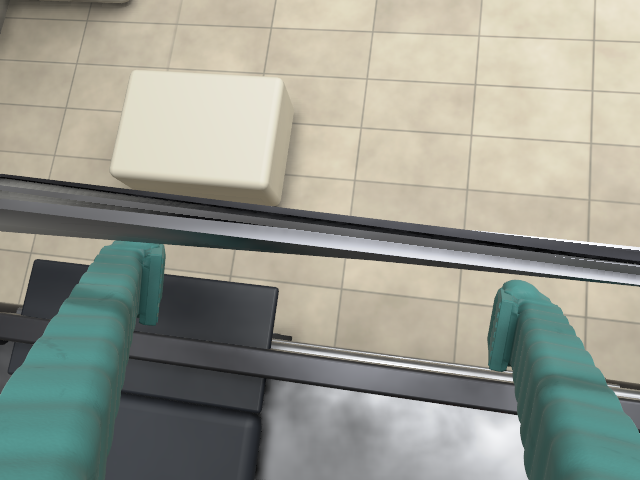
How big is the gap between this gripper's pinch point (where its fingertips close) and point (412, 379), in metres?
0.093

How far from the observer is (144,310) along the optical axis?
26.0cm

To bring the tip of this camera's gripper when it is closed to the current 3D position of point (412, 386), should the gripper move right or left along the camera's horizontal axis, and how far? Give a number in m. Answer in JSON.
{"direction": "right", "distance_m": 0.057}

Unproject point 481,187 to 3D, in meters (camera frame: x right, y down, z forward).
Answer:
(0.423, -0.137, 1.331)

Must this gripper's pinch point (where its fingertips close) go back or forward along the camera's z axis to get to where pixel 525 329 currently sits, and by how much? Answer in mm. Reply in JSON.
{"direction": "back", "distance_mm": 74}

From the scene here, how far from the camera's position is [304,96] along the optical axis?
57.11 inches

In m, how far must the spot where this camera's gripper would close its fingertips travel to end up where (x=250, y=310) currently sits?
0.090

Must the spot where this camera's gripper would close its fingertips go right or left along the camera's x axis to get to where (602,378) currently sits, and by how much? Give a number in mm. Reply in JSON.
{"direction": "right", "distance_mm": 87}

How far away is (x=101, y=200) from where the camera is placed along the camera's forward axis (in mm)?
147

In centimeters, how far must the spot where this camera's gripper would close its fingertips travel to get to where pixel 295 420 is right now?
13.2

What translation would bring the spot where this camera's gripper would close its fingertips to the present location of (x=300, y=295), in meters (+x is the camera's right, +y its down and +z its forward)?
(-0.056, 0.113, 1.032)

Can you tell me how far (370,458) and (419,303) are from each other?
946mm

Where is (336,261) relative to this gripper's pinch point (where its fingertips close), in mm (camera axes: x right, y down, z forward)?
(39, 24, 1039)

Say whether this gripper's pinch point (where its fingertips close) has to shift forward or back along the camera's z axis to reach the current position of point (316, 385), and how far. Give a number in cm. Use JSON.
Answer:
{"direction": "forward", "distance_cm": 4.8}

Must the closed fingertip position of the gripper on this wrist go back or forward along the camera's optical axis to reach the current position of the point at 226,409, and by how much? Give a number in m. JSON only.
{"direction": "forward", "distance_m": 0.062}

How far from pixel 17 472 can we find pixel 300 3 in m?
1.614

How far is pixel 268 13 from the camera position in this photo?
1.522m

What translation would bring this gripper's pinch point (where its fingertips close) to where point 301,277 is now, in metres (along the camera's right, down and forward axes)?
(-0.053, 0.067, 1.042)

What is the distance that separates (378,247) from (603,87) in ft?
4.831

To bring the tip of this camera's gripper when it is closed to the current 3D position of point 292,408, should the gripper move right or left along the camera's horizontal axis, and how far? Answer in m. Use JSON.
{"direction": "left", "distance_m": 0.025}
